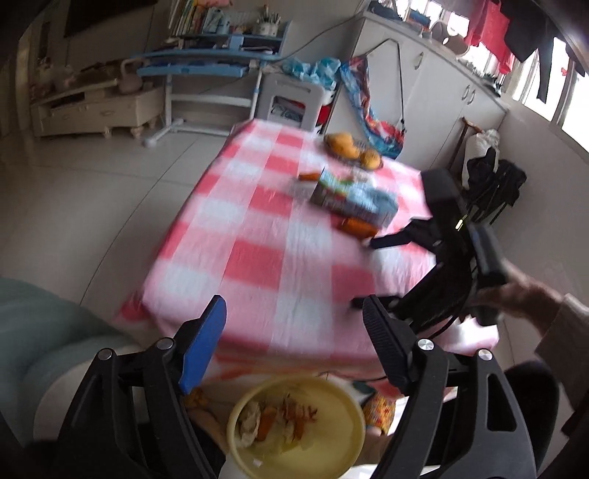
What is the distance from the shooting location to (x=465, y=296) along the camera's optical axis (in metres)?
0.149

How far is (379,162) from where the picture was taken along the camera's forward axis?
0.466m

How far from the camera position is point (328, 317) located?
0.700ft

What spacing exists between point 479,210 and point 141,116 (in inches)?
87.07

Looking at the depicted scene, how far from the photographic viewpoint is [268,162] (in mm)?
382

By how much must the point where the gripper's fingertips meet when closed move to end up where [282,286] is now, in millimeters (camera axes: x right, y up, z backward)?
(-10, -12, -95)

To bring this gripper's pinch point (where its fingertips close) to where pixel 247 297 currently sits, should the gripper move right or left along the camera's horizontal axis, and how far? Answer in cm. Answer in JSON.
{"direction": "left", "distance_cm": 4.3}

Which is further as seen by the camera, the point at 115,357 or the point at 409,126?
the point at 409,126

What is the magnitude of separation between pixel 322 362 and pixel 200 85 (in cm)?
166.6

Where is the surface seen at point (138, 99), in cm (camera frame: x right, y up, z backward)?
(-92.1, 83.3, -92.4)

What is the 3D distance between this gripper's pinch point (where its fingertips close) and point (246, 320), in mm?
81

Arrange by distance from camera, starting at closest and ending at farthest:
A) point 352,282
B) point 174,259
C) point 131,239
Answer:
point 174,259, point 352,282, point 131,239

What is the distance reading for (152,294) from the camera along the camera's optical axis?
0.177m

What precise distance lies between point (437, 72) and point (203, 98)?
143.2 centimetres

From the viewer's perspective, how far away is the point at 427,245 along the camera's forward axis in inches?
8.96

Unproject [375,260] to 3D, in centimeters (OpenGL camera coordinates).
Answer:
(10.9, -2.8, -28.6)

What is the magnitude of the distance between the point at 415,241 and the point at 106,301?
2.610 ft

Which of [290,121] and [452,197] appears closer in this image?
[452,197]

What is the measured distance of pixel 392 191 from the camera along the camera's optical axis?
434mm

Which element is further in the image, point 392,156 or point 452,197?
point 392,156

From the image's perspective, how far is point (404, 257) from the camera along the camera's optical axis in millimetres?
306

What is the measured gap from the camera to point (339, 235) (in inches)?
11.88

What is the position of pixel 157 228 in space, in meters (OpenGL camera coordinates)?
(-0.508, 0.040, -0.748)

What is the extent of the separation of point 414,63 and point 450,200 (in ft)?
4.401

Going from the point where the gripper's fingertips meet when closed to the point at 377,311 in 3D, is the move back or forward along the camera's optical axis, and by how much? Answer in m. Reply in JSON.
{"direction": "back", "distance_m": 0.032}

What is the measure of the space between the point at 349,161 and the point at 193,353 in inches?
18.15

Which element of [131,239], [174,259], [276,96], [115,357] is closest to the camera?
[115,357]
